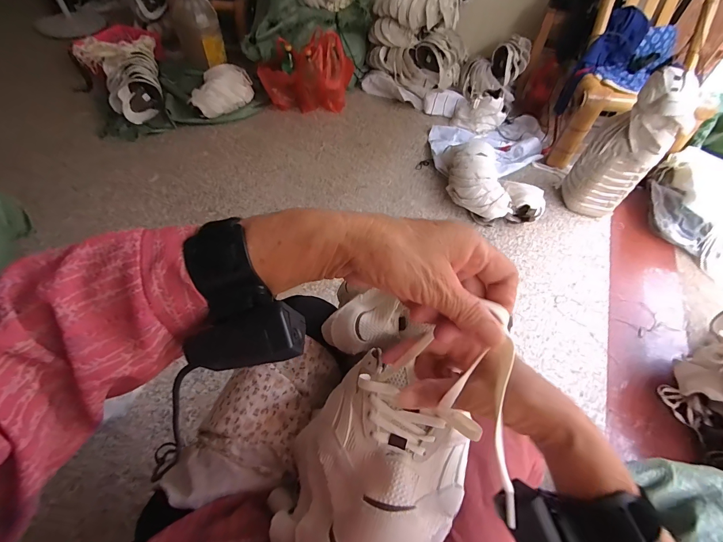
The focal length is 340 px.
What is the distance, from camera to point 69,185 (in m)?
1.066

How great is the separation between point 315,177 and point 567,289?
0.946 meters

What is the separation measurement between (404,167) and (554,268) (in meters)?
0.669

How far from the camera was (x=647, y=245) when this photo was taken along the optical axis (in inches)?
48.74

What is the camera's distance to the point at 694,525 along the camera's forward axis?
0.579m

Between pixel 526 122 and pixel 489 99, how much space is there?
27.8 centimetres

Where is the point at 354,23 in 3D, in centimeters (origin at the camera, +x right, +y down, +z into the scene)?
(-3.1, -115.7, 159.0)

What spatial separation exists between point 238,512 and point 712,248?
1609 millimetres

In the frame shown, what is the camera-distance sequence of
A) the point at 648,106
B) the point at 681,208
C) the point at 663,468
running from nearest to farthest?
the point at 663,468 → the point at 648,106 → the point at 681,208

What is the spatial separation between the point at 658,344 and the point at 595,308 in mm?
179

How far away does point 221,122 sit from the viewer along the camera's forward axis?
1.447 meters

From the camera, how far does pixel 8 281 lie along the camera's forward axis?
7.13 inches

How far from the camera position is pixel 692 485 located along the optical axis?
2.018 feet

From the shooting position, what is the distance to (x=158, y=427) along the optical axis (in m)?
0.770

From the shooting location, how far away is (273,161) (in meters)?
1.333

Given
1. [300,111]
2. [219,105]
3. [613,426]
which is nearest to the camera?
[613,426]

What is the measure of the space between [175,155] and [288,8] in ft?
2.738

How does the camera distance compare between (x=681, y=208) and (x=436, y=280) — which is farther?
(x=681, y=208)

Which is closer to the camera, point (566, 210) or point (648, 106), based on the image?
point (648, 106)

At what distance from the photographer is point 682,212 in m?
1.146

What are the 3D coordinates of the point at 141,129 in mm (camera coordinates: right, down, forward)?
(-867, -558, 1344)

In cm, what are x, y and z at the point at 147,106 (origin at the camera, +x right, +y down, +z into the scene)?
(-88.5, -67.8, 140.5)

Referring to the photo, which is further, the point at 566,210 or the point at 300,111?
the point at 300,111
